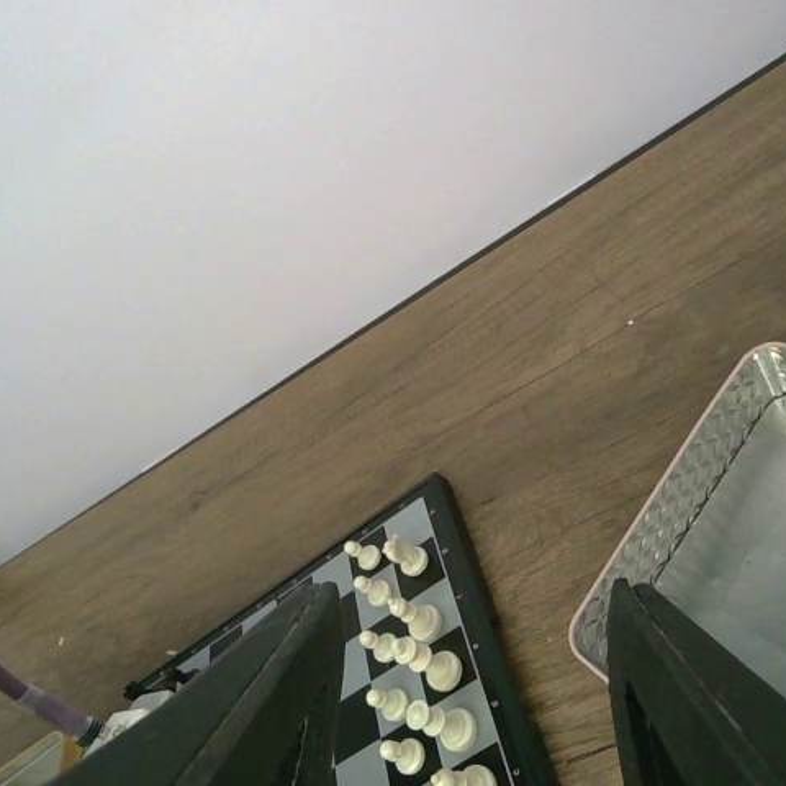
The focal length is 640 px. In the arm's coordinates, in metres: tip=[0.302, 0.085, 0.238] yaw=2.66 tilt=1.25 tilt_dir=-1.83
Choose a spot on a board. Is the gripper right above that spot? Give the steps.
Board: at (424, 516)
Going straight down, the gripper lands: below the picture
Error right in the picture: about -0.167 m
Error up in the picture: about 0.178 m
Picture right, in the arm's axes = (cos(yaw), sin(yaw)) = (cos(2.66), sin(2.66)) = (-0.886, 0.463)
Picture up, in the arm's axes = (-sin(yaw), cos(yaw)) = (-0.463, -0.886)
Move = error right * picture right + error up * picture up = -0.167 * (-0.886, 0.463) + 0.178 * (-0.463, -0.886) = (0.066, -0.235) m
New position = tip + move = (0.302, 0.085) + (0.066, -0.235) = (0.368, -0.150) m
Distance to move = sqrt(0.066^2 + (-0.235)^2) = 0.244 m
Lined up (within 0.02 m)? 0.244 >= 0.02, so no
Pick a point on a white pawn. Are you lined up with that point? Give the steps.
White pawn: at (406, 754)
Going straight down, the gripper lands: below the picture
Error right in the picture: about -0.167 m
Error up in the picture: about 0.041 m
Picture right, in the arm's axes = (cos(yaw), sin(yaw)) = (cos(2.66), sin(2.66)) = (-0.886, 0.463)
Picture up, in the arm's axes = (-sin(yaw), cos(yaw)) = (-0.463, -0.886)
Move = error right * picture right + error up * picture up = -0.167 * (-0.886, 0.463) + 0.041 * (-0.463, -0.886) = (0.129, -0.114) m
New position = tip + move = (0.302, 0.085) + (0.129, -0.114) = (0.431, -0.029) m
Distance to move = sqrt(0.129^2 + (-0.114)^2) = 0.172 m
Lined up (within 0.02 m)? 0.172 >= 0.02, so no
